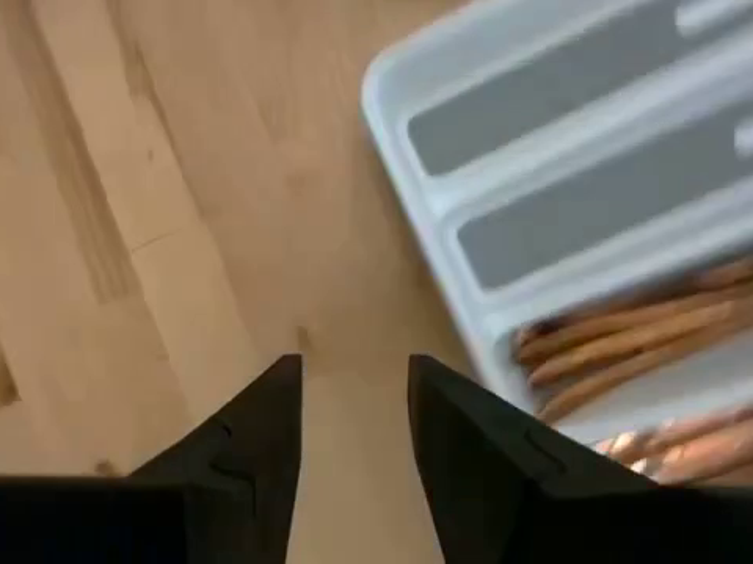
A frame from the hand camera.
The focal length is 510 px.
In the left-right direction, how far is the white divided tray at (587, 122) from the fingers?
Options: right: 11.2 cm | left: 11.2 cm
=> right: 11.2 cm
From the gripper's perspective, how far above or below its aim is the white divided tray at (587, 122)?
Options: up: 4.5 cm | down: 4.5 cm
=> up: 4.5 cm
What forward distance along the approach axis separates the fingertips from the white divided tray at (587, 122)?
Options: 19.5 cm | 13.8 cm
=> 13.8 cm
